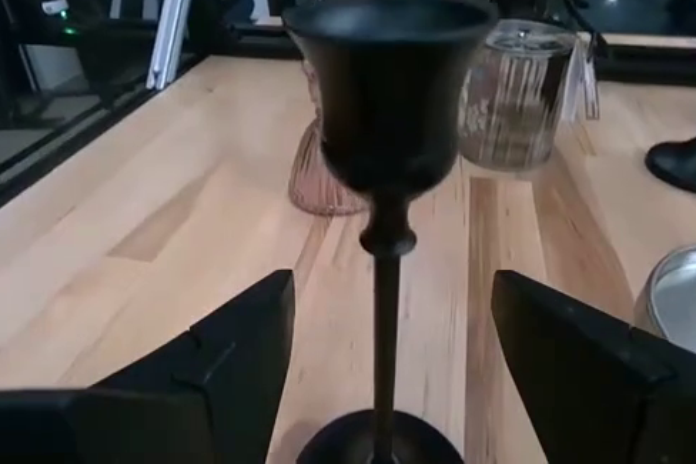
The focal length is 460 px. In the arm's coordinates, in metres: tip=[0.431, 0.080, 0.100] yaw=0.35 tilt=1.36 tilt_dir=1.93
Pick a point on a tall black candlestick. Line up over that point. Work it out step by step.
Tall black candlestick: at (388, 86)
Going straight down, the gripper lands at: (402, 288)
Gap right in the picture ≈ -0.005 m
Gap up in the picture ≈ -0.023 m, ignoring height (the point only appears above the landing spot because of the viewpoint)
Picture right, in the arm's axes = (cos(yaw), sin(yaw)) = (cos(0.35), sin(0.35)) = (0.939, 0.343)
Picture up, in the arm's axes = (-sin(yaw), cos(yaw)) = (-0.343, 0.939)
Move = gap right · picture right + gap up · picture up = -0.005 · (0.939, 0.343) + (-0.023) · (-0.343, 0.939) = (0.003, -0.023) m
Goal = tip + move = (0.431, 0.080) + (0.003, -0.023) = (0.434, 0.057) m
Length of the move = √(0.003² + (-0.023)²) = 0.023 m
Lined up before moving (within 0.02 m)? 0.023 ≥ 0.02, so no
